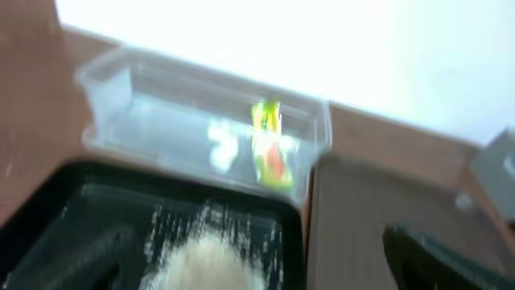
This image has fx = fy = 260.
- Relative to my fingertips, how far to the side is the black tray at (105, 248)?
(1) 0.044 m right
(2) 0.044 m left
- (2) 0.044 m left
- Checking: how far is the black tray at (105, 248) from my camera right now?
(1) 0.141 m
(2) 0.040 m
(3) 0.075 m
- (3) 0.075 m
